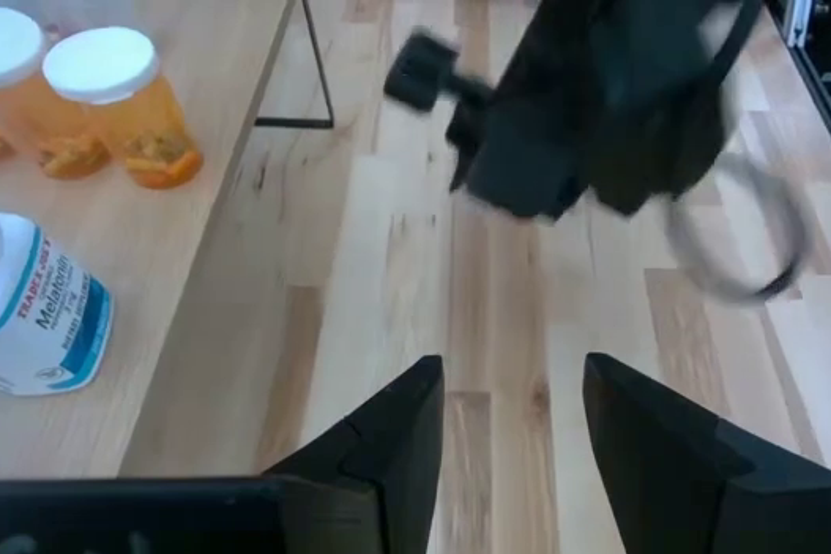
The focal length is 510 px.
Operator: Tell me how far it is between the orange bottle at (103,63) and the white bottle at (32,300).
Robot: roughly 113 mm
